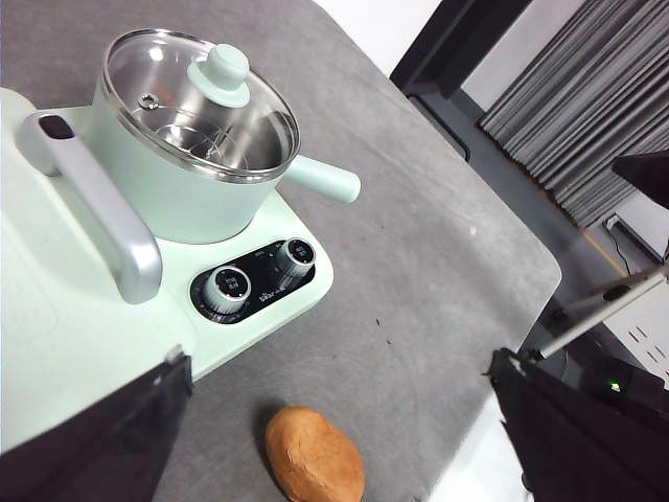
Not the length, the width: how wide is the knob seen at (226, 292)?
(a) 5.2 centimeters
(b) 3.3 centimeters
b
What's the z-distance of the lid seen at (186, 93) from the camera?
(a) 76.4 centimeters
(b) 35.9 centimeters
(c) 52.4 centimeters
b
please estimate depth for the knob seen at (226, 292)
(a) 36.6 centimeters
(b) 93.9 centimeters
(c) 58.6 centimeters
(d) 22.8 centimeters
a
